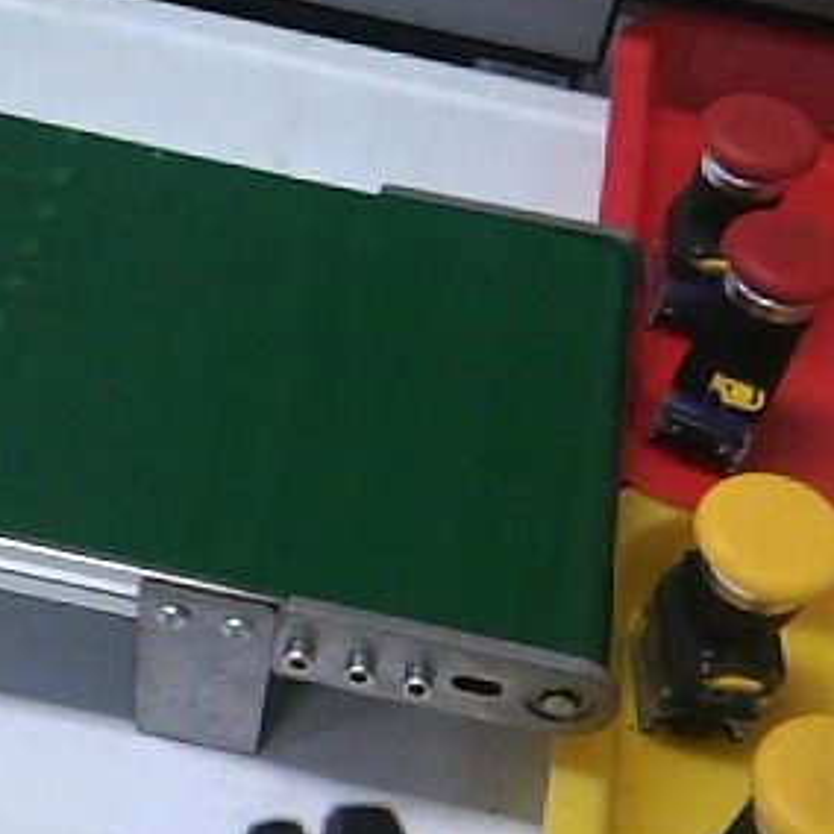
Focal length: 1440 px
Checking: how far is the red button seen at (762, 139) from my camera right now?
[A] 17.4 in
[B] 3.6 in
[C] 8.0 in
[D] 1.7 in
[A] 17.4 in
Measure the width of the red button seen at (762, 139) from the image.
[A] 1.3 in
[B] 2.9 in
[A] 1.3 in
